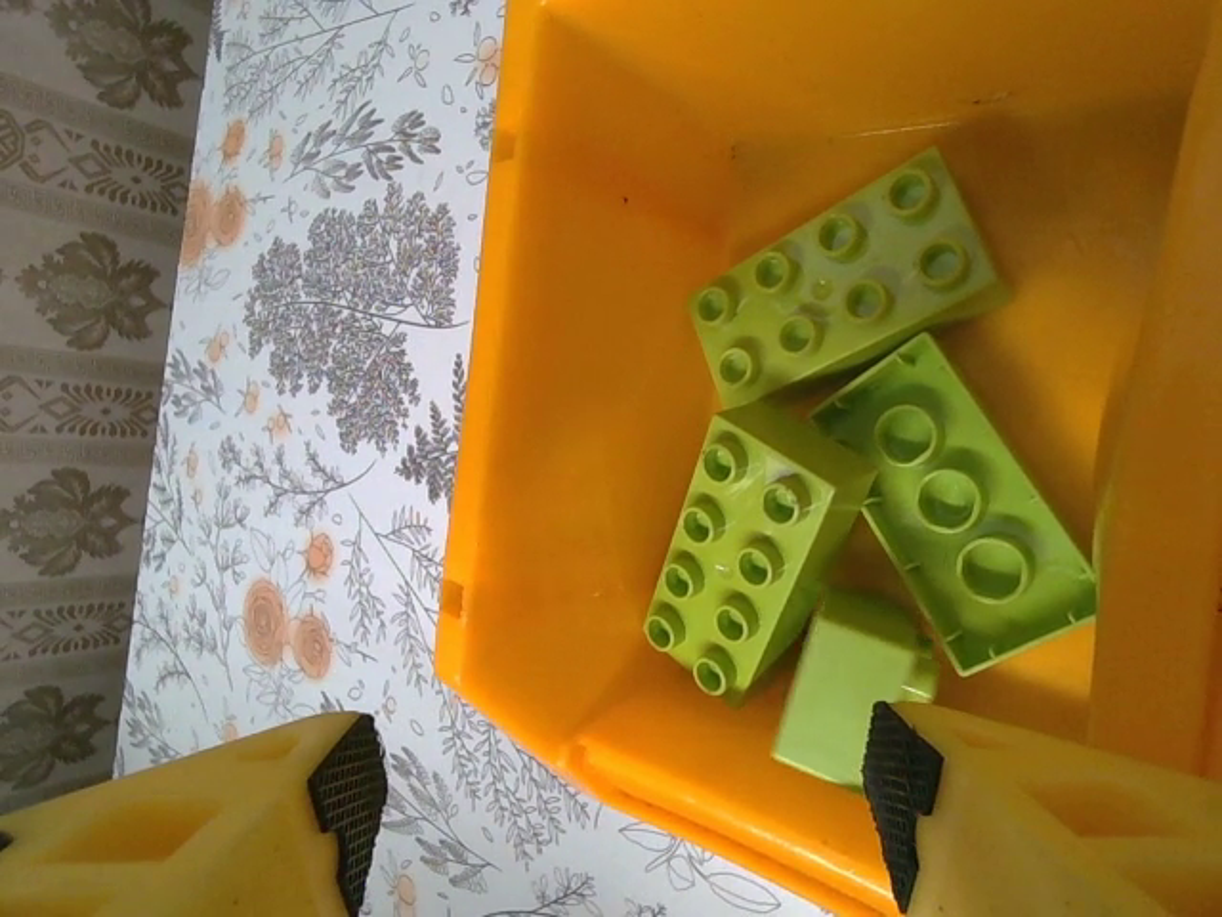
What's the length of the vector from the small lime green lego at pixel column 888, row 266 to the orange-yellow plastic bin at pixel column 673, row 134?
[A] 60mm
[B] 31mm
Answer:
[A] 60mm
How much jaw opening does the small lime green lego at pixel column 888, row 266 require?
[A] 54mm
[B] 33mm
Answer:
[B] 33mm
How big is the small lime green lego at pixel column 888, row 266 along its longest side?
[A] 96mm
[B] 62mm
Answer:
[B] 62mm
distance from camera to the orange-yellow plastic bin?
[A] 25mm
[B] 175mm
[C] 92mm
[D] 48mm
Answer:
[B] 175mm
